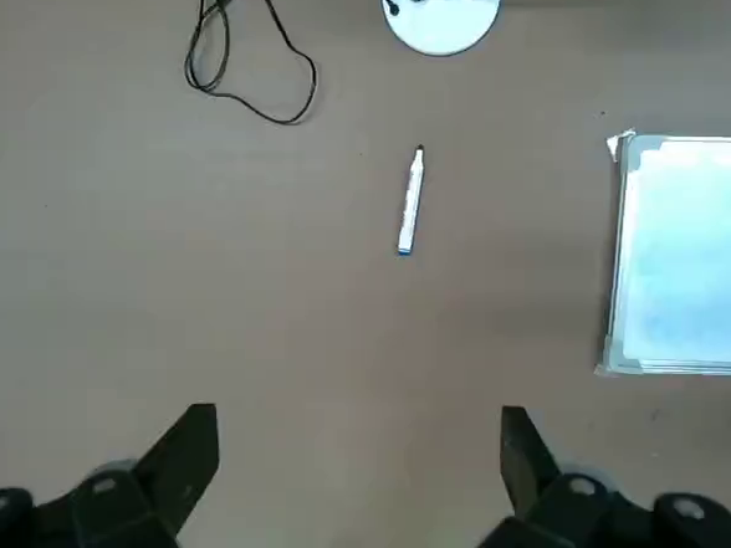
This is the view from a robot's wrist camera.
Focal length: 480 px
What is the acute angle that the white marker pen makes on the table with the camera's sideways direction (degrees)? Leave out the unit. 82
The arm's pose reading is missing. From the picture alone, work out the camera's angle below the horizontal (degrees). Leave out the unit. 79
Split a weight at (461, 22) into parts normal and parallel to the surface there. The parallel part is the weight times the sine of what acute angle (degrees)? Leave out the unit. 5
